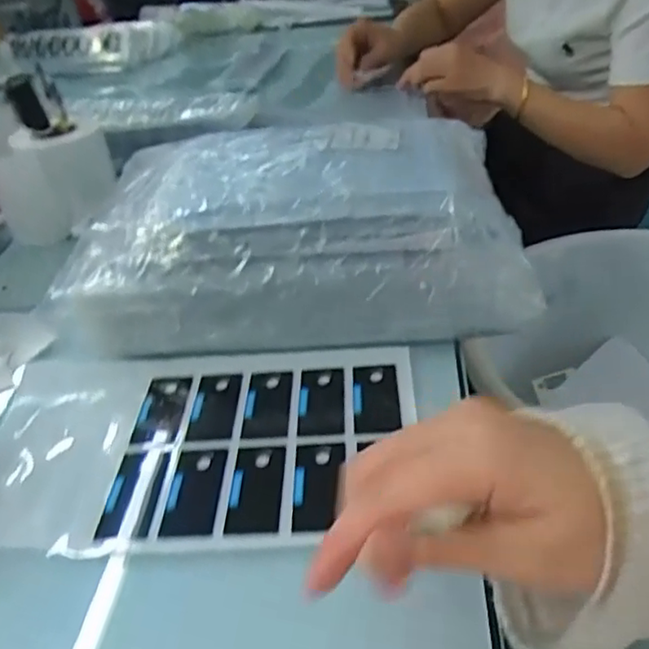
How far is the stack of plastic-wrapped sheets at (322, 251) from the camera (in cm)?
46.6
